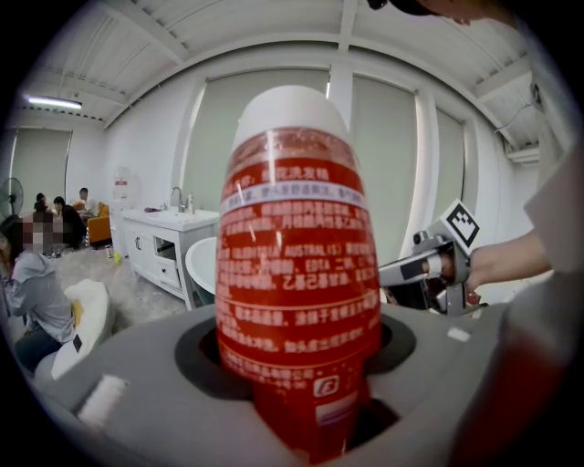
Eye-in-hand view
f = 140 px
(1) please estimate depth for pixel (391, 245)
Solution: About 125.1 cm.
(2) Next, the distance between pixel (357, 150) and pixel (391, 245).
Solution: About 102.1 cm.
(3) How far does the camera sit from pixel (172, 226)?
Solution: About 73.6 cm.
